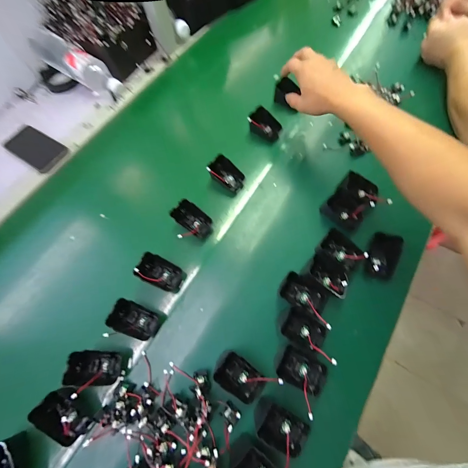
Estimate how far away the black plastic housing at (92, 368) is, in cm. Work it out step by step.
Endpoints: (66, 368), (123, 368)
True size ≈ 8.1 cm
Size in the image = 123 − 66 = 57 px
Focal length ≈ 230 px
Depth = focal length × true size / size in the image = 230 × 8.1 / 57 = 32.7 cm
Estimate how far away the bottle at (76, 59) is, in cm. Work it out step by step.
Endpoints: (29, 37), (121, 93)
True size ≈ 26.3 cm
Size in the image = √((121 − 29)² + (93 − 37)²) = 108 px
Depth = focal length × true size / size in the image = 230 × 26.3 / 108 = 56.0 cm
